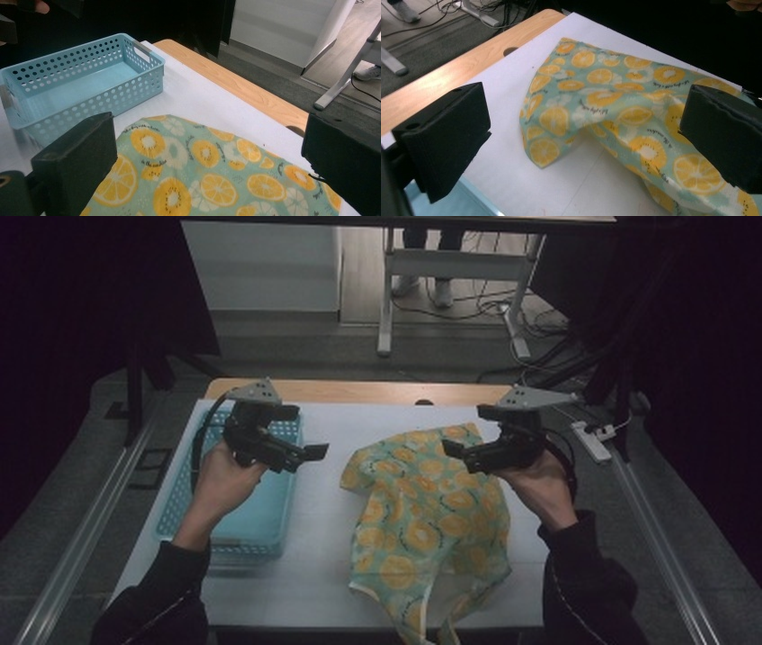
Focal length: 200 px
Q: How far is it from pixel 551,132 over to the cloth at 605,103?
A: 3.5 inches
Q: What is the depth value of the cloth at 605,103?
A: 10.1 inches
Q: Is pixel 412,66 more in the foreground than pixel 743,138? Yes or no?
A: no
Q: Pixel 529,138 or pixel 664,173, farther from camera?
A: pixel 529,138
